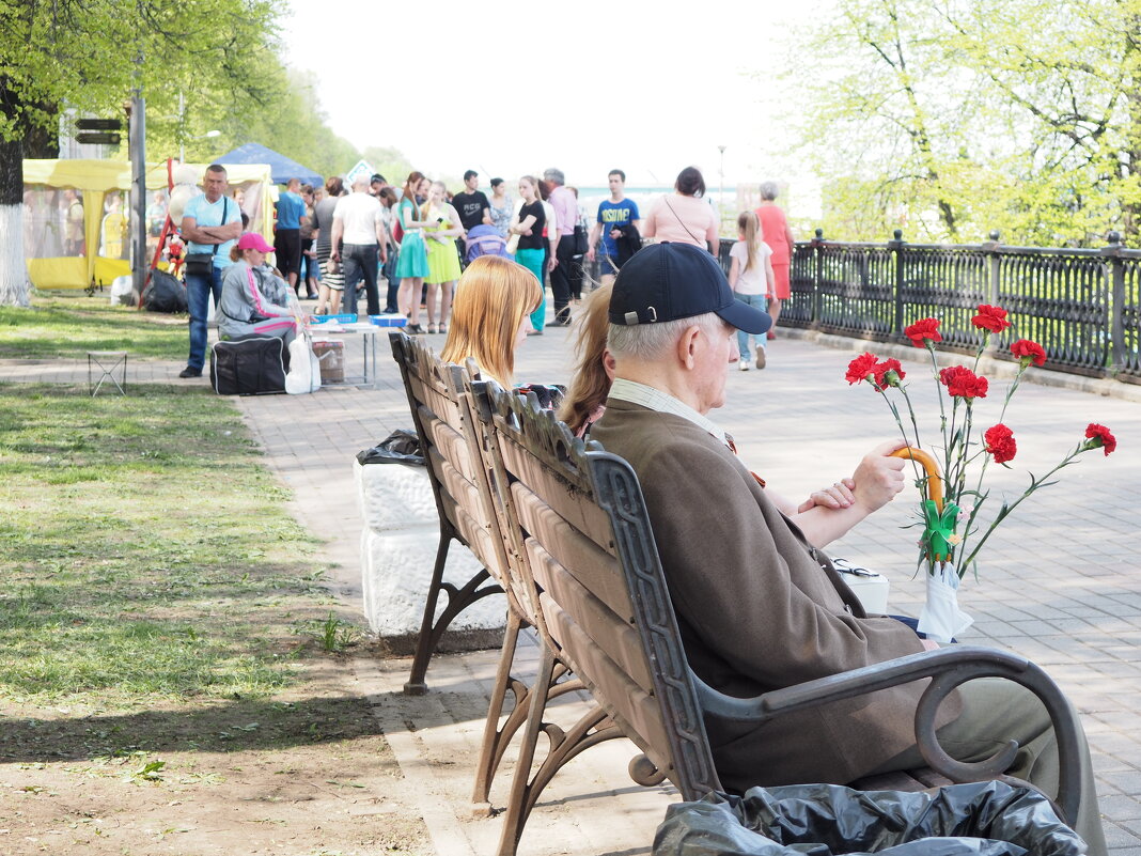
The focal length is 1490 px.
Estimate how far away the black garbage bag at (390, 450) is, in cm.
547.7
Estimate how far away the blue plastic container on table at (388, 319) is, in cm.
1393.0
